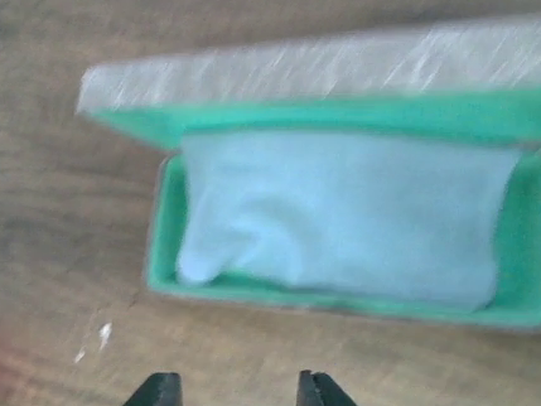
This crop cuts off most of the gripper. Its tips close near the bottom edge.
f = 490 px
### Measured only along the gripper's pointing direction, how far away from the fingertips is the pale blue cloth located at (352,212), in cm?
11.1 cm

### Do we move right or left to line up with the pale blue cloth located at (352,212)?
right

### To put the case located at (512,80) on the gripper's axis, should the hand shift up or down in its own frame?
up

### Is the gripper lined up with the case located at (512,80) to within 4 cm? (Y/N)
N

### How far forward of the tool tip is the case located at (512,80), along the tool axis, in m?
0.053 m

